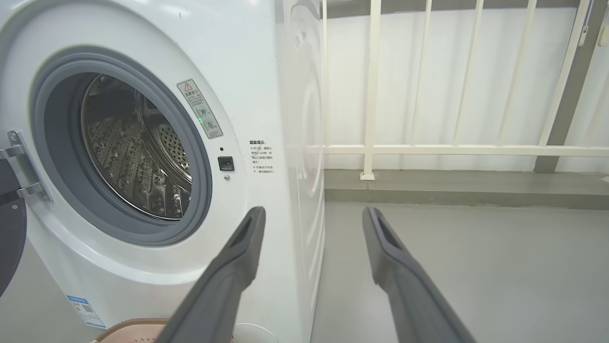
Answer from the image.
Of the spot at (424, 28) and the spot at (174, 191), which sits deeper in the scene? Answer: the spot at (424, 28)
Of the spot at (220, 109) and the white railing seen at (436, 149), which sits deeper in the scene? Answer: the white railing seen at (436, 149)
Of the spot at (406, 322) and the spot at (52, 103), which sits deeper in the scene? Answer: the spot at (52, 103)
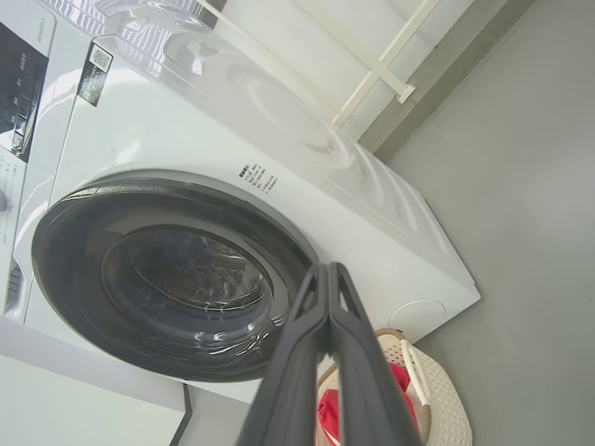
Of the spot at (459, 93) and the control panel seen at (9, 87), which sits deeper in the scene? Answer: the spot at (459, 93)
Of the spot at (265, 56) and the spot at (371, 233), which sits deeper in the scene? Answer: the spot at (265, 56)
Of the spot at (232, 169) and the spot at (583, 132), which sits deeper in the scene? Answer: the spot at (583, 132)
